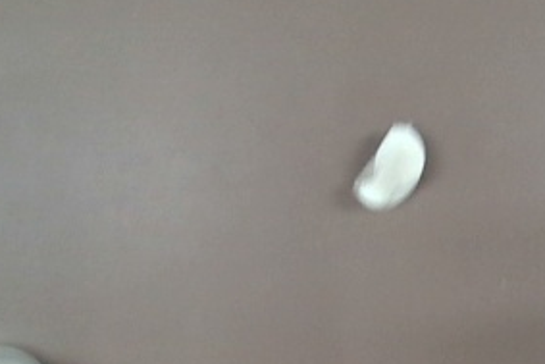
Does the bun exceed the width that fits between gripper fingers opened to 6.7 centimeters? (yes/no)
No.

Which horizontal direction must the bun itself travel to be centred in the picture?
Left.

